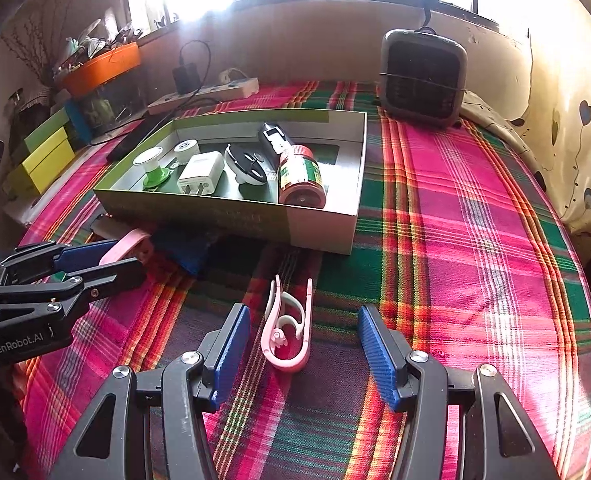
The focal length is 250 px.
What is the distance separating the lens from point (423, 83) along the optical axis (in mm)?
239

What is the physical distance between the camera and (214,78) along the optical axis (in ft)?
1.577

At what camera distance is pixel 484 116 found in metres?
0.291

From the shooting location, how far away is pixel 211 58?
0.443 m

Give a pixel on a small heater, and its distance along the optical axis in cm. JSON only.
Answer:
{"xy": [422, 78], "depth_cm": 23.6}

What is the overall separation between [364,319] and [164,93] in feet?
2.384

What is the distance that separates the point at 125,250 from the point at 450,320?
0.212 m

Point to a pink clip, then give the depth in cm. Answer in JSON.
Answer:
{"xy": [290, 331], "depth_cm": 12.0}

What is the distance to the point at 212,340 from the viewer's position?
0.087 m

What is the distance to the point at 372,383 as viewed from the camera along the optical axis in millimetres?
101

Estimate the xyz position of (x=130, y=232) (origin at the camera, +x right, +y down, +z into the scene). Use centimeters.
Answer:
(-12.5, -0.7, 15.7)

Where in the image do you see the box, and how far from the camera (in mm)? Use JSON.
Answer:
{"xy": [324, 234], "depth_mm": 143}

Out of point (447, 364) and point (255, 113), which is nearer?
point (447, 364)

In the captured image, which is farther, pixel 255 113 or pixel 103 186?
pixel 255 113

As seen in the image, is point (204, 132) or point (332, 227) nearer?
point (332, 227)

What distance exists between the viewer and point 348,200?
0.600 feet

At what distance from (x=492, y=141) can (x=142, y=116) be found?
2.389 feet

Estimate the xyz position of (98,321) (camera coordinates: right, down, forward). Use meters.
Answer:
(-0.146, 0.058, 0.132)

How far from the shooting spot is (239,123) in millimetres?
256

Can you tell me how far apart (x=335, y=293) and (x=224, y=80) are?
48.5 centimetres
